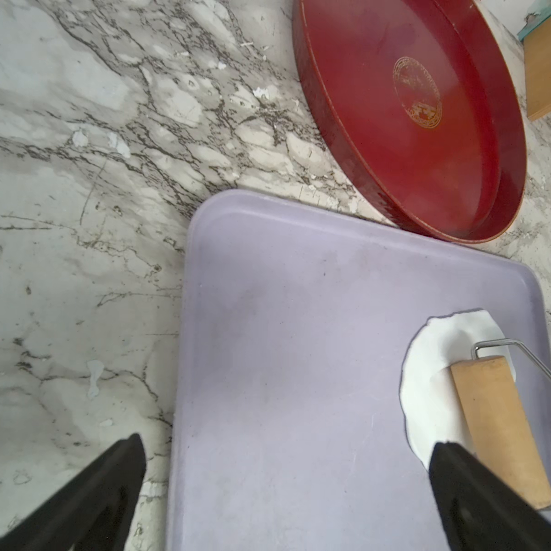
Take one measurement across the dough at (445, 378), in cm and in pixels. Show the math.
Real span ≈ 12.8 cm
Edges: (422, 464), (464, 312)
Apparent span = √((464 − 422)² + (464 − 312)²) = 158 px
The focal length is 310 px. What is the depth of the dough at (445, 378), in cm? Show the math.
Distance from the camera = focal length × real span / apparent span = 310 × 12.8 / 158 = 25.1 cm
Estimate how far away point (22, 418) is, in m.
0.131
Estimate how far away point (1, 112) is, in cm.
14.5
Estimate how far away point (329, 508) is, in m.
0.189
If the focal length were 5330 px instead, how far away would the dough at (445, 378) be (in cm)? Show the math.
Distance from the camera = focal length × real span / apparent span = 5330 × 12.8 / 158 = 431.8 cm
